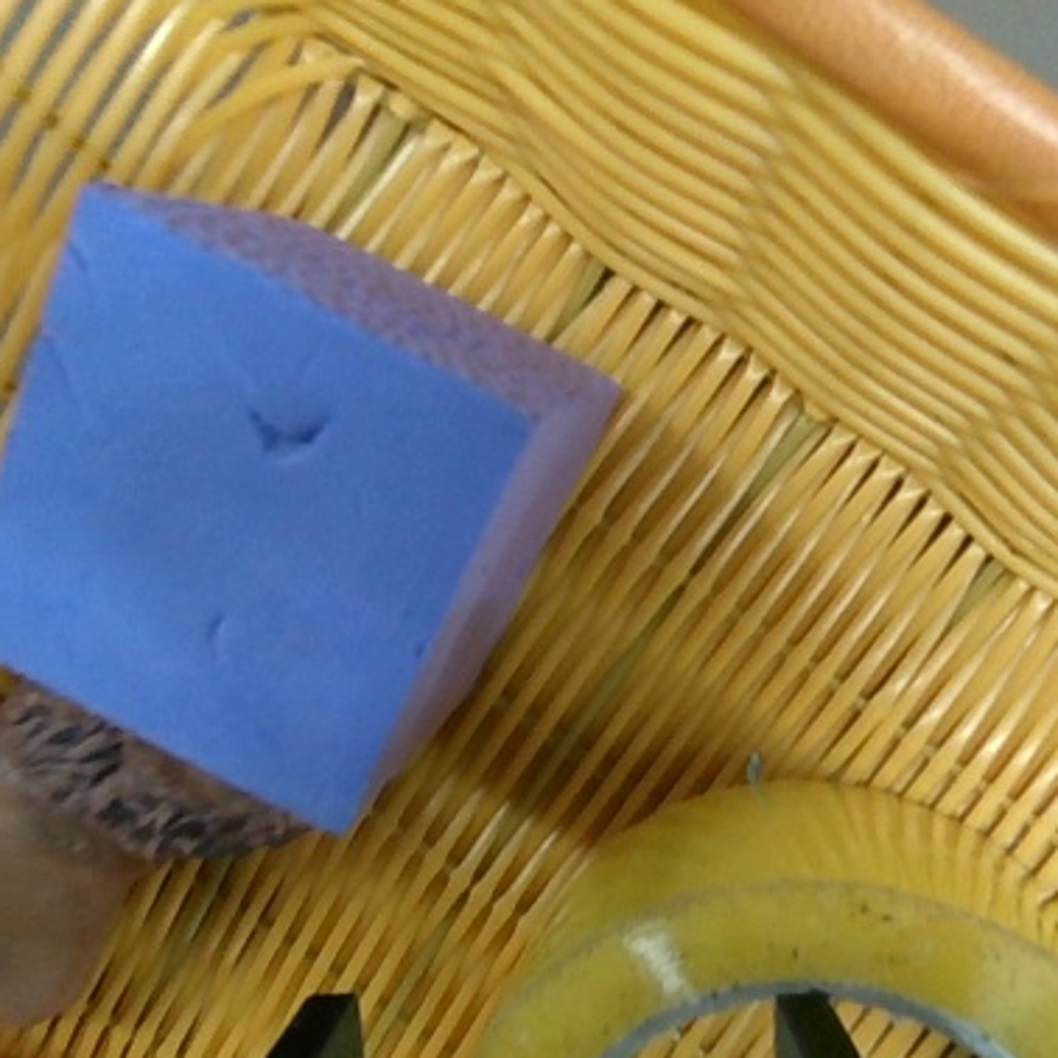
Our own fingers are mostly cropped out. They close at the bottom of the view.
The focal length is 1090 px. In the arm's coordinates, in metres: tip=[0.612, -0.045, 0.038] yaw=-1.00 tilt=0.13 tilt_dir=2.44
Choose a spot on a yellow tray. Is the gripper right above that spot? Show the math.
Yellow tray: at (927, 530)
Spot straight below the gripper: (572, 1033)
Gap right in the image ≈ 0.054 m
Gap up in the image ≈ 0.073 m
Image right, in the arm's axes = (cos(yaw), sin(yaw)) = (cos(-1.00), sin(-1.00)) = (0.540, -0.841)
Image up, in the arm's axes = (-sin(yaw), cos(yaw)) = (0.841, 0.540)
Move = gap right × image right + gap up × image up = 0.054 × (0.540, -0.841) + 0.073 × (0.841, 0.540) = (0.091, -0.006) m
New position = tip + move = (0.612, -0.045) + (0.091, -0.006) = (0.703, -0.051) m
Distance to move = √(0.091² + (-0.006)²) = 0.091 m
Lined up (within 0.02 m)? 0.091 ≥ 0.02, so no
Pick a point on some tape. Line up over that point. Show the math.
Tape: at (765, 888)
Spot straight below the gripper: (572, 1033)
Gap right in the image ≈ 0.029 m
Gap up in the image ≈ 0.032 m
Image right, in the arm's axes = (cos(yaw), sin(yaw)) = (cos(-1.00), sin(-1.00)) = (0.540, -0.841)
Image up, in the arm's axes = (-sin(yaw), cos(yaw)) = (0.841, 0.540)
Move = gap right × image right + gap up × image up = 0.029 × (0.540, -0.841) + 0.032 × (0.841, 0.540) = (0.043, -0.007) m
New position = tip + move = (0.612, -0.045) + (0.043, -0.007) = (0.655, -0.052) m
Distance to move = √(0.043² + (-0.007)²) = 0.044 m
Already lined up (within 0.02 m)? 0.044 ≥ 0.02, so no
